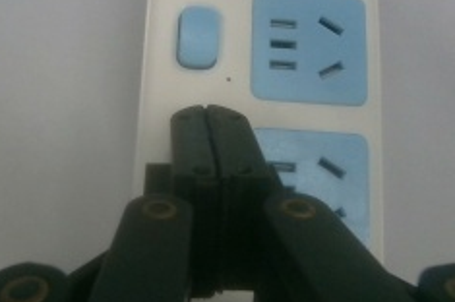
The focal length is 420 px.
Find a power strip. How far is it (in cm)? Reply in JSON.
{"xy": [260, 49], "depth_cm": 12.3}
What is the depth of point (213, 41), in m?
0.12
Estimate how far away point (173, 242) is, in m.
0.06
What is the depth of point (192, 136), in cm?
8.7
